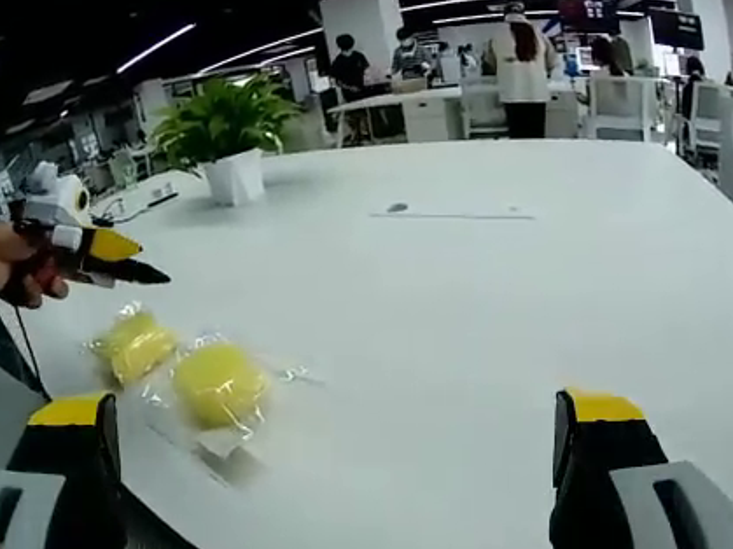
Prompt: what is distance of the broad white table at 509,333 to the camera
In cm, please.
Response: 33.8cm.

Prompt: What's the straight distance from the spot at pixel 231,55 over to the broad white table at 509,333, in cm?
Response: 655.8cm.

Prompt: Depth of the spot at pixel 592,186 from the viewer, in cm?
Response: 61.0cm.

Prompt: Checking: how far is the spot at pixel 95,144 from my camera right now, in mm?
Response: 4644mm.

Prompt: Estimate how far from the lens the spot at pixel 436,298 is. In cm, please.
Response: 41.3cm.

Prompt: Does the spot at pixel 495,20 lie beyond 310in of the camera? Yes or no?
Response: No.

